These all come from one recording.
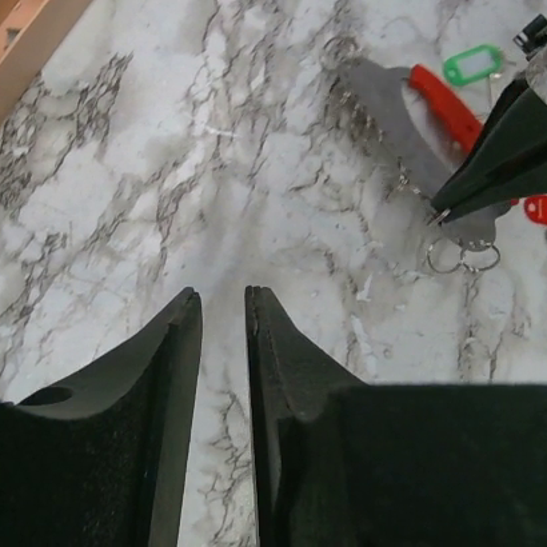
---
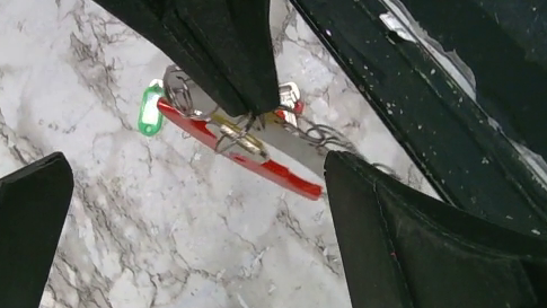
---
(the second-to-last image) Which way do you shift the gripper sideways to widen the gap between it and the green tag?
left
